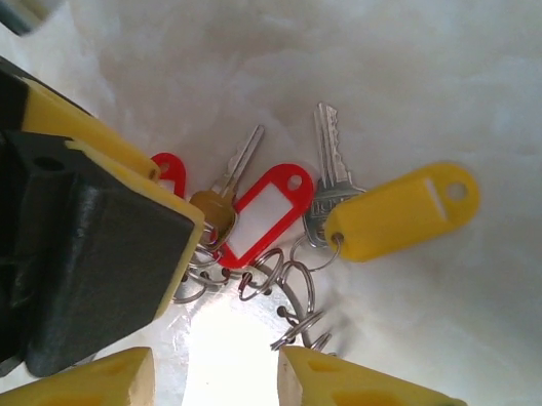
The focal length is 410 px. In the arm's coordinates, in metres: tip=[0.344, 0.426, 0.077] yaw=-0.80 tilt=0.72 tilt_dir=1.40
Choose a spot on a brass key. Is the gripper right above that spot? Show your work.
Brass key: pixel (216, 209)
Where the gripper would land: (293, 326)
Offset right in the image ≈ -0.027 m
Offset up in the image ≈ 0.044 m
Image right, in the arm's axes = (cos(yaw), sin(yaw)) = (cos(-0.80), sin(-0.80)) = (0.697, -0.717)
Image up, in the arm's axes = (-sin(yaw), cos(yaw)) = (0.717, 0.697)
Move = offset right · image right + offset up · image up = -0.027 · (0.697, -0.717) + 0.044 · (0.717, 0.697) = (0.013, 0.050) m
Target = tip + move = (0.344, 0.426) + (0.013, 0.050) = (0.357, 0.476) m
Distance to move = √(0.013² + 0.050²) = 0.052 m
Lined up (within 0.02 m)? 0.052 ≥ 0.02, so no
